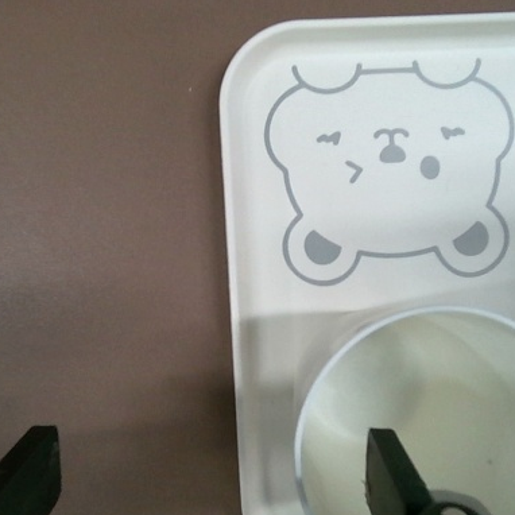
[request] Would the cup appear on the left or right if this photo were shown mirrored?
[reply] Left
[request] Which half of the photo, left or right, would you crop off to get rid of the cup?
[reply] Right
